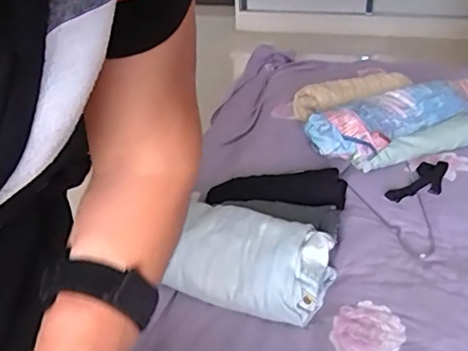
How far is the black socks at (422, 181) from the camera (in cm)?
79.5
